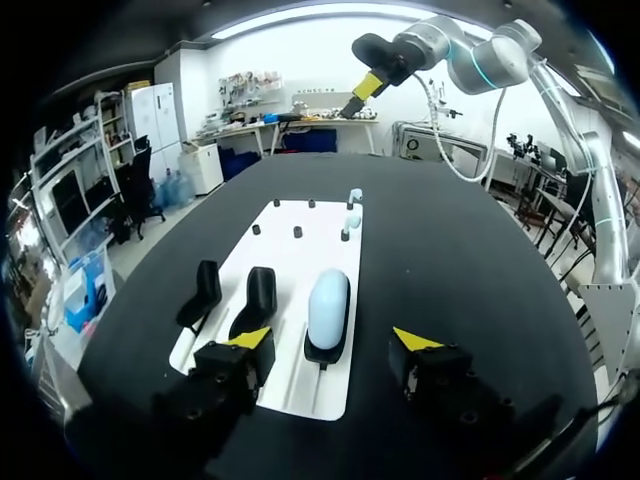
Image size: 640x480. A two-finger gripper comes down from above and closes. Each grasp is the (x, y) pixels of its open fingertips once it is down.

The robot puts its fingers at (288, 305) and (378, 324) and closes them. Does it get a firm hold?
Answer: Yes

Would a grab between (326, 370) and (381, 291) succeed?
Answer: No

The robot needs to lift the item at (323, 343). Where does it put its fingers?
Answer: [[297, 318], [361, 327]]

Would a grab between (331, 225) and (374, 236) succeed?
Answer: Yes

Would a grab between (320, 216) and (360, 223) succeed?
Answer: No

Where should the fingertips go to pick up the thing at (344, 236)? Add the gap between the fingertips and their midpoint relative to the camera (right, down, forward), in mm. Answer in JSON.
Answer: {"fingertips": [[333, 231], [368, 234]], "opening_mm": 44, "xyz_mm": [20, -24, 265]}

